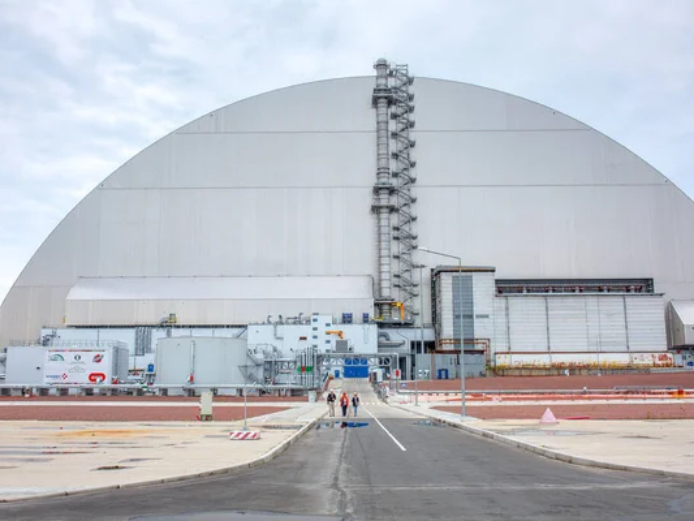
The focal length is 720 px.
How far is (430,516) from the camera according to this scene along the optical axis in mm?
9907

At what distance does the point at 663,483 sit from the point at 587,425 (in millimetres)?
15568

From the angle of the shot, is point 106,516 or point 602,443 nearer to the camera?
point 106,516

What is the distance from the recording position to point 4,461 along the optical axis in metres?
16.4

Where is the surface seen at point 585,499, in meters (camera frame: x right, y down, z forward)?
(3.78, 3.79, 11.43)

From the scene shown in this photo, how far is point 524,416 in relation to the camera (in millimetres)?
35289

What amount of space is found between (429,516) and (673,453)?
10.5 m

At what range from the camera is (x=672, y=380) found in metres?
70.9

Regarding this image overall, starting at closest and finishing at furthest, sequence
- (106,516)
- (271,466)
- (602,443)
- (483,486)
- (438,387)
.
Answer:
(106,516)
(483,486)
(271,466)
(602,443)
(438,387)

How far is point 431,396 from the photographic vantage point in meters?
61.9

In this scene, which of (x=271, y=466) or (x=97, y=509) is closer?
(x=97, y=509)

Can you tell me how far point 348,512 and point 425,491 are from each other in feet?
8.68

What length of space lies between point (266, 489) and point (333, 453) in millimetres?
7180

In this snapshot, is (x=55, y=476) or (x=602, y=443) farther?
(x=602, y=443)

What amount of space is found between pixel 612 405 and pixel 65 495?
38504mm

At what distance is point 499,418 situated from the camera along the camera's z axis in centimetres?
3400

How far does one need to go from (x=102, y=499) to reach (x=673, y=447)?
15.0 metres

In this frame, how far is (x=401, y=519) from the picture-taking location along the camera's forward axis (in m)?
9.70

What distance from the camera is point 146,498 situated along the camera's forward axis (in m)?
11.8

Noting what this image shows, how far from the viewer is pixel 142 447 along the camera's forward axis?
66.2 feet

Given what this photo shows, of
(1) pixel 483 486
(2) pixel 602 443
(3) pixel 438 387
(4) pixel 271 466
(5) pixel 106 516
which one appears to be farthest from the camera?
(3) pixel 438 387

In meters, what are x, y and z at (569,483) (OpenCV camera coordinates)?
(4.13, 4.15, 13.36)

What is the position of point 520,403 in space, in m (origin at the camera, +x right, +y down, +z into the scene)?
(12.10, 9.97, 50.29)
